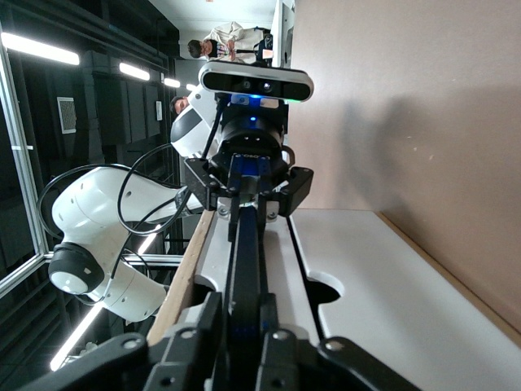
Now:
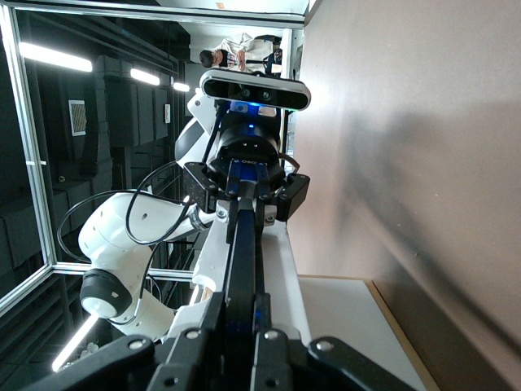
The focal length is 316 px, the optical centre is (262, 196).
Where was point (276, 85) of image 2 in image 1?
moved
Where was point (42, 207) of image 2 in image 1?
[31, 194]
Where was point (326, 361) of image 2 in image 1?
on the gripper
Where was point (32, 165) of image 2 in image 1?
[19, 150]
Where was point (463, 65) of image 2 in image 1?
out of view
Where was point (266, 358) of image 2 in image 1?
on the gripper
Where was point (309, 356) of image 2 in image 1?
on the gripper
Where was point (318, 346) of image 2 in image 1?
on the gripper
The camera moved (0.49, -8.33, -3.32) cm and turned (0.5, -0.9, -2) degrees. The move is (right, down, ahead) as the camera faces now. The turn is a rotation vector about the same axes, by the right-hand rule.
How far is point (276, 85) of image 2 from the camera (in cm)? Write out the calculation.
Match in image 1: it moved, so can't triangulate
Estimated depth ~ 28.7 cm
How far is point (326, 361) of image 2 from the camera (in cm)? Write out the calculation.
Match in image 1: it moves with the camera, so can't triangulate
Estimated depth ~ 10.3 cm
